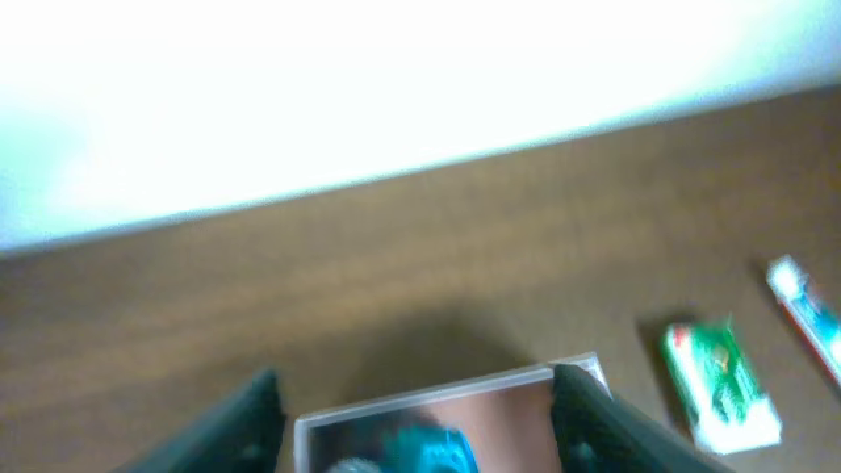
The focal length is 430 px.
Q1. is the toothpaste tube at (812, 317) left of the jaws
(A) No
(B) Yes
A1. A

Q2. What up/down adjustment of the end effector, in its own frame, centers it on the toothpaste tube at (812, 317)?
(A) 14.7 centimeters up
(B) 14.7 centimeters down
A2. B

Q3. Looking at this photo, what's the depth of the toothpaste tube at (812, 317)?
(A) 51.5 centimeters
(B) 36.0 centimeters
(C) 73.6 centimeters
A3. B

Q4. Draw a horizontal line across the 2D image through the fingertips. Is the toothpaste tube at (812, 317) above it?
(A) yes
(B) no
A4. A

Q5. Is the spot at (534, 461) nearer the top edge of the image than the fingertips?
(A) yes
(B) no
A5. B

